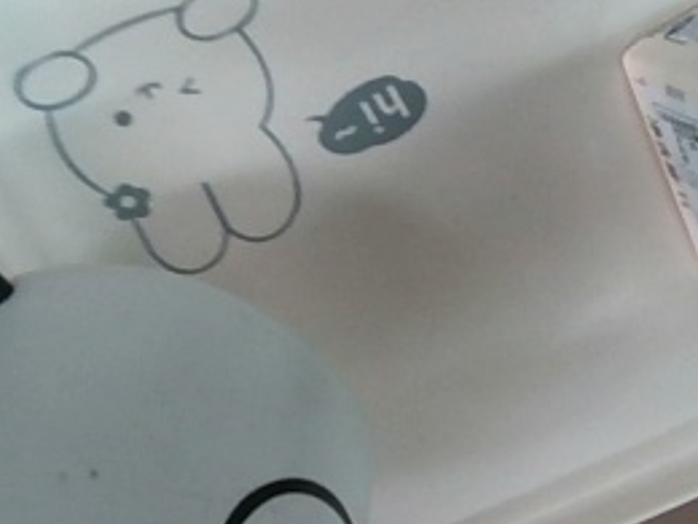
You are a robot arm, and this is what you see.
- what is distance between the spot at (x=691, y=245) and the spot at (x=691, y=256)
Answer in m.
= 0.003
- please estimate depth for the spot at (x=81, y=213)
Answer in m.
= 0.258
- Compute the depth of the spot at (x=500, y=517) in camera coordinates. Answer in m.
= 0.305
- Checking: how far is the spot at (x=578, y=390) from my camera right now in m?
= 0.295
